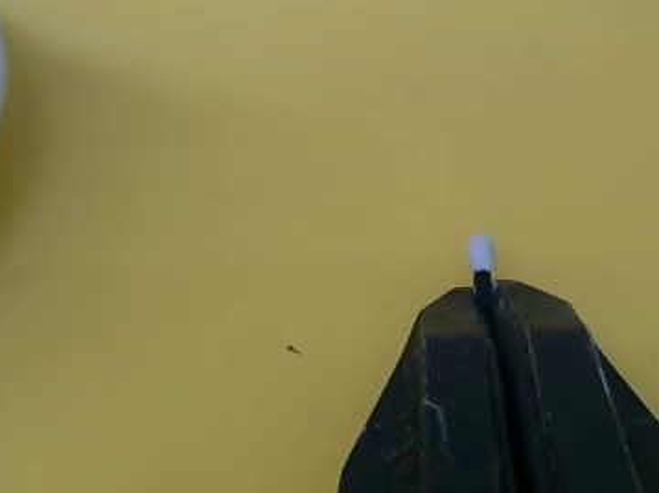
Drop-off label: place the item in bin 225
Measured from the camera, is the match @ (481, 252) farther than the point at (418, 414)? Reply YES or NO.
YES
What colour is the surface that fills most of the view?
Mustard yellow
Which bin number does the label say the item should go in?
Bin 225
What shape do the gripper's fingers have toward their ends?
They taper to a narrower, blunt end with angled edges.
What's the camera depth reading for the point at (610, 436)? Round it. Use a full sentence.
Looking through the camera, the point at (610, 436) is about 6 cm away.
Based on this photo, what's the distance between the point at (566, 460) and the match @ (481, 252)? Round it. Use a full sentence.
The real-world distance between the point at (566, 460) and the match @ (481, 252) is approximately 5 cm.
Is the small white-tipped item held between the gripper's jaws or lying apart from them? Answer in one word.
Between
